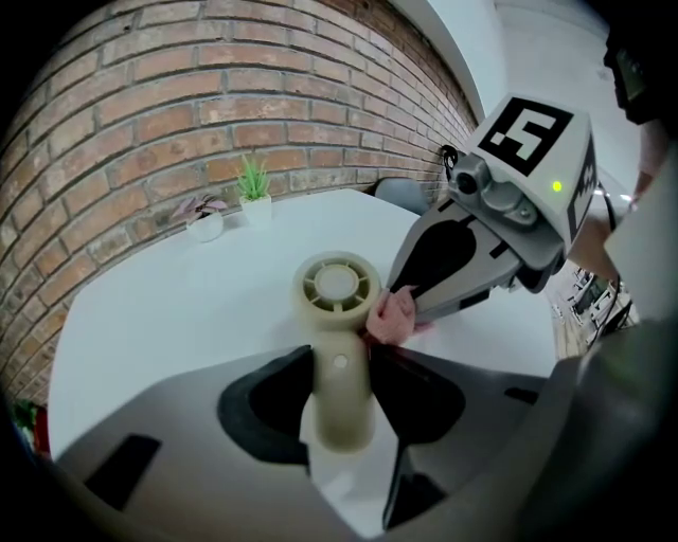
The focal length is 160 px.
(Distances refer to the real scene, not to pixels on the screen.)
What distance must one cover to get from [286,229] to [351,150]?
0.352 metres

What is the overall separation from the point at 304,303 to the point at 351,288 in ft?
0.115

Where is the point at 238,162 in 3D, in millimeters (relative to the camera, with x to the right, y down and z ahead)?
(-207, -220, 259)

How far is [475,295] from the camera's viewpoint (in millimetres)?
90

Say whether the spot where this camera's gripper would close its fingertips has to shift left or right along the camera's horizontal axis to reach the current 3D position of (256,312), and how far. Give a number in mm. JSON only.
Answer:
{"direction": "left", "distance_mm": 88}

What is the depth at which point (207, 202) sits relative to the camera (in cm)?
19.1

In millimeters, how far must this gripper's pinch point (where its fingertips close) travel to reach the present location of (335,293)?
37

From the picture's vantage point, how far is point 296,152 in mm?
326

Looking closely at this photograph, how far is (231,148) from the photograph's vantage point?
0.233 meters

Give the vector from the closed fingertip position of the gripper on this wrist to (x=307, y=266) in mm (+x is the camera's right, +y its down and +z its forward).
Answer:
(-33, -56, 12)

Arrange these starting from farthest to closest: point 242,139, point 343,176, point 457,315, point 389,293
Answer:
point 343,176, point 242,139, point 457,315, point 389,293

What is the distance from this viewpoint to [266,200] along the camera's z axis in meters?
0.247

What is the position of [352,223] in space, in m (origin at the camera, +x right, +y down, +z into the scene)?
(0.024, -0.086, 0.293)

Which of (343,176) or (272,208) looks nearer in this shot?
(272,208)

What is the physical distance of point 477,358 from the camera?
0.374 feet

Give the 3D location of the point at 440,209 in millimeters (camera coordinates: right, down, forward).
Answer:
(93, -56, 128)

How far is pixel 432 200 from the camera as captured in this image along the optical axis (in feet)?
3.453

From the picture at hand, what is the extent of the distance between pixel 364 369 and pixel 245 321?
11.4 centimetres

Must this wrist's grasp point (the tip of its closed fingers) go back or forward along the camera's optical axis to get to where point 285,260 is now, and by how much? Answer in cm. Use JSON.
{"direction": "forward", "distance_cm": 9.1}

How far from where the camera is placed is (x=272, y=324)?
0.135m

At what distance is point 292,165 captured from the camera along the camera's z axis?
341 mm

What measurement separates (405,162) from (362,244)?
0.630m

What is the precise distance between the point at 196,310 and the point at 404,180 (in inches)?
29.12

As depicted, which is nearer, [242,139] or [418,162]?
[242,139]

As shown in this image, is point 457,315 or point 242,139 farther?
point 242,139

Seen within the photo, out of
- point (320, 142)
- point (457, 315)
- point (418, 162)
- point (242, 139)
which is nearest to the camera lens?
point (457, 315)

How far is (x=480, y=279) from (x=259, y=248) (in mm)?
251
